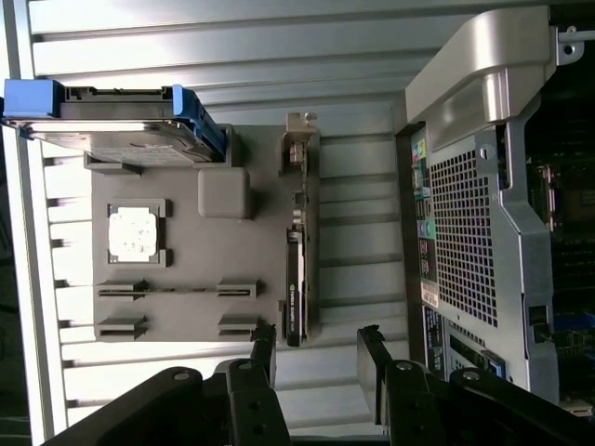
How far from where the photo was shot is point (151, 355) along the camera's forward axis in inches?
14.24

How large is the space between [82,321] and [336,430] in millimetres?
275

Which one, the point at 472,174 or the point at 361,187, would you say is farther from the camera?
the point at 361,187

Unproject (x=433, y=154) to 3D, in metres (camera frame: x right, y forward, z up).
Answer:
(0.111, 0.296, 0.059)

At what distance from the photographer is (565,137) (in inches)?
13.37

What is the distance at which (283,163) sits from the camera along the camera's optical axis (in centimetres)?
32.0

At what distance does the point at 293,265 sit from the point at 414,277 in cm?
13.2

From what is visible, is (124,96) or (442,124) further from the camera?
(442,124)

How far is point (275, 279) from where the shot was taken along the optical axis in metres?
0.355

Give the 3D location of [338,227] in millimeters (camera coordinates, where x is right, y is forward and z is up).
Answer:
(41, 359, 0)

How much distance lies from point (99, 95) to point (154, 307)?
8.46 inches

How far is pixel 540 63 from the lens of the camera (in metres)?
0.191

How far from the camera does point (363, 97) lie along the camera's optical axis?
0.357m

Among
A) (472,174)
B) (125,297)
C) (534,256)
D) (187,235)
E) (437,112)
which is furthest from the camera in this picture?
(187,235)

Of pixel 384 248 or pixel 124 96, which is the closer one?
pixel 124 96

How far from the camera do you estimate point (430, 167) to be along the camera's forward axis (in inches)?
11.87

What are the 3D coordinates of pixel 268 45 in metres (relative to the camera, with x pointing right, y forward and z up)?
(-0.028, 0.355, 0.177)

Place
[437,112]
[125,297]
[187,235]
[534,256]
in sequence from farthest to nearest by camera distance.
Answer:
[187,235] > [125,297] > [437,112] > [534,256]

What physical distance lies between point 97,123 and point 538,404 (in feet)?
0.751

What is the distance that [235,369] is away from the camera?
10.3 centimetres

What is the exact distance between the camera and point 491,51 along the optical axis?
7.57 inches

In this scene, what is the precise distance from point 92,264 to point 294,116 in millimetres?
251

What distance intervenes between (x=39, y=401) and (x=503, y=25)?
0.492 metres
